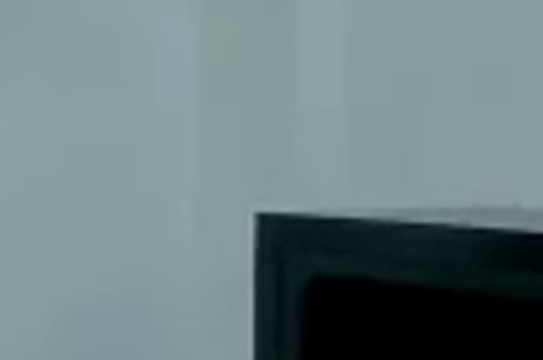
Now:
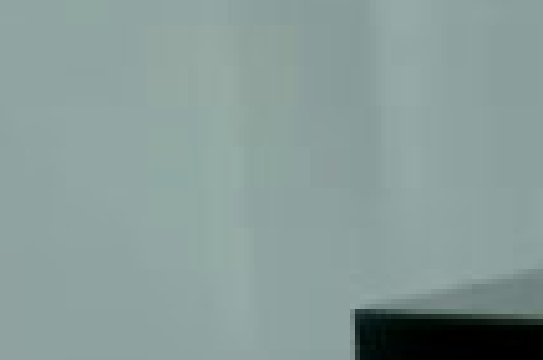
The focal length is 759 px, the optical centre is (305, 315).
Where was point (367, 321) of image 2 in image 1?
[263, 219]
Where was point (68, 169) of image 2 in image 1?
[76, 122]
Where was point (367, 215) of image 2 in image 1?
[285, 171]
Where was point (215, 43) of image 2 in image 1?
[185, 36]
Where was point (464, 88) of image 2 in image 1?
[361, 86]
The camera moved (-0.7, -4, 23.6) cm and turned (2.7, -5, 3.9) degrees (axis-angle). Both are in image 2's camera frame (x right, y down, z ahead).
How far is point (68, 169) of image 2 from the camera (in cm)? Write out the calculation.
In image 1: (76, 122)
Lens distortion: too large to triangulate
Depth by eye ≈ 52.5 cm
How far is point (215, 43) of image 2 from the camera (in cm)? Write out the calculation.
In image 1: (185, 36)
Lens distortion: too large to triangulate
Depth by eye ≈ 61.6 cm
